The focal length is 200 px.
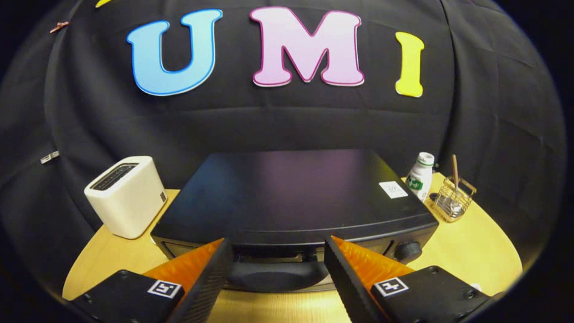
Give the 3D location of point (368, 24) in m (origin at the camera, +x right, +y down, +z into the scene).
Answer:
(0.290, -0.543, 0.490)

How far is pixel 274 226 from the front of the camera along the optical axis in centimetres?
19.2

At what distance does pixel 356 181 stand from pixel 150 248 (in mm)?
446

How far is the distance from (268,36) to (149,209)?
2.090ft

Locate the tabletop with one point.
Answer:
(470, 248)

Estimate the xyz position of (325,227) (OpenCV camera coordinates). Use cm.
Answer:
(4.0, 7.6, 18.9)

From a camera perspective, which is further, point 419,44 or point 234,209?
point 419,44

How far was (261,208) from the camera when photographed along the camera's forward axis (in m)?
0.219

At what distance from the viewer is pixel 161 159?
61.8cm

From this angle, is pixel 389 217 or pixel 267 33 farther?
pixel 267 33

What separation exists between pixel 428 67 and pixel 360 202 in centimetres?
81.3

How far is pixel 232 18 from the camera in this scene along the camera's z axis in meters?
0.433

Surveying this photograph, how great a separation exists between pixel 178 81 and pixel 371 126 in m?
0.688

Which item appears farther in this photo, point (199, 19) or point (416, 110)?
point (416, 110)

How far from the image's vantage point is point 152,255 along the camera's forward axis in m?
0.308

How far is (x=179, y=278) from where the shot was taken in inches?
3.05

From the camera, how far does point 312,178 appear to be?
0.278 m

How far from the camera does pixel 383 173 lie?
282 millimetres
